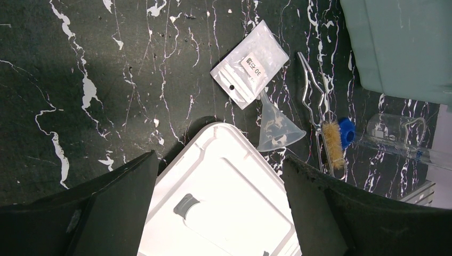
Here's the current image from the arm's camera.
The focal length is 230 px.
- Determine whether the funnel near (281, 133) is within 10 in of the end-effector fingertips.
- Yes.
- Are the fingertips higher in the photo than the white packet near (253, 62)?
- No.
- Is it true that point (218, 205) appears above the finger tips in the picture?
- No.
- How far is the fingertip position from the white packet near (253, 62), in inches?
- 6.2 in.
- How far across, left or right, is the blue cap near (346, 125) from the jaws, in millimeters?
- 211 mm to the right.
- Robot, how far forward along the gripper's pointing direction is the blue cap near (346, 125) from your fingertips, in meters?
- 0.171 m.
